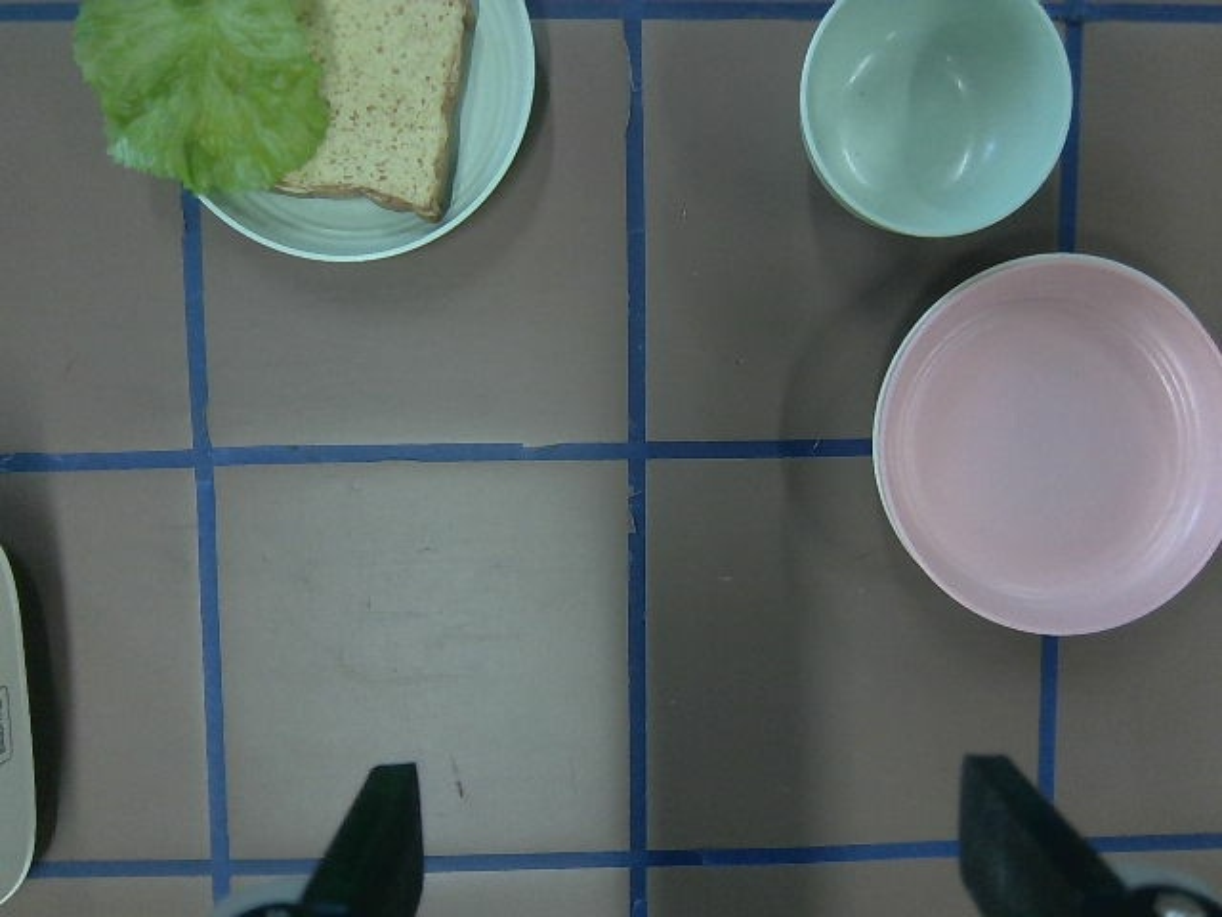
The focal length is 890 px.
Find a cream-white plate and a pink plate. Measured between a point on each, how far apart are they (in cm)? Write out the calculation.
Cream-white plate: pixel (308, 228), depth: about 47.6 cm
Pink plate: pixel (1051, 415), depth: about 50.2 cm
Offset in the image plane: about 42.4 cm
Depth offset = 50.2 - 47.6 = 2.6 cm
Distance = sqrt(offset in the image plane^2 + depth offset^2) = sqrt(42.4^2 + 2.6^2) = 42.5 cm
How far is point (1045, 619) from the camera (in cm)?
49.2
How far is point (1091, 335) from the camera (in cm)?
49.6
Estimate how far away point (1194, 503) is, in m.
0.494
